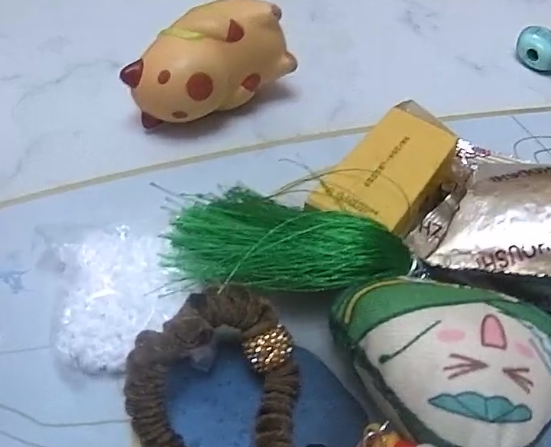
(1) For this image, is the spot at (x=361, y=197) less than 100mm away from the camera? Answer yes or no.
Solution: No.
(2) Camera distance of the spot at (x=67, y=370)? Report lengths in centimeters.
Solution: Roughly 16.9cm.
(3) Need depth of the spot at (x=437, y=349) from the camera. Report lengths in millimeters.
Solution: Roughly 138mm.
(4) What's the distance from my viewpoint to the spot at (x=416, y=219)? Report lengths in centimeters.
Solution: Roughly 19.4cm.
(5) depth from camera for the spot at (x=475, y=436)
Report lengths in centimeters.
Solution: Roughly 12.6cm.
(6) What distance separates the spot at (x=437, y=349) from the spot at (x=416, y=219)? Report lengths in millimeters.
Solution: Roughly 65mm.
